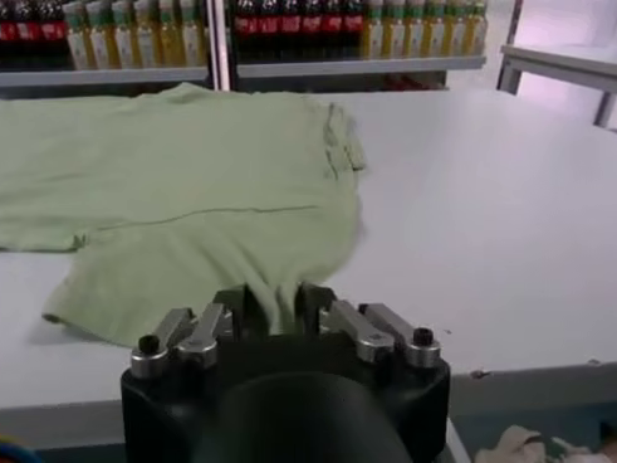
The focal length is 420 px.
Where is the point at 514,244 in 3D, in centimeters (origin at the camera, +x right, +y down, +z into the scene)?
(16.2, 1.1, 33.5)

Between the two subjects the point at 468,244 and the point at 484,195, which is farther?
the point at 484,195

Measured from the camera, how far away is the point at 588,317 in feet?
0.88

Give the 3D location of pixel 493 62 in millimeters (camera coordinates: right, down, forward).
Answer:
(838, -768, 1939)

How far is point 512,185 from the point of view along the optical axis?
0.43 metres

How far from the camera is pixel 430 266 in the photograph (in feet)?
1.01

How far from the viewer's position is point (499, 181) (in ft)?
1.42

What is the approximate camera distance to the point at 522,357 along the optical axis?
0.24 metres

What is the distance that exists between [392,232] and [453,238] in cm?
4.7

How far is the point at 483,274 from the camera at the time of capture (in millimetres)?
300

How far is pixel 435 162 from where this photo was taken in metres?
0.47

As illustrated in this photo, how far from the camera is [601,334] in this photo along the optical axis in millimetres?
256

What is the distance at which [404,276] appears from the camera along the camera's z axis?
29.5 cm

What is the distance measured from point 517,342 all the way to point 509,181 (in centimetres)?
23.6

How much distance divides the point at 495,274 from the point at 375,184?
157 mm

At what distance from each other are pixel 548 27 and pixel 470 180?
84.14 inches

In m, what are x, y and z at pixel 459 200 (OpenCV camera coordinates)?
(0.140, -0.029, 0.397)

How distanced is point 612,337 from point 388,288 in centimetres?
13.2

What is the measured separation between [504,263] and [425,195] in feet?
0.37
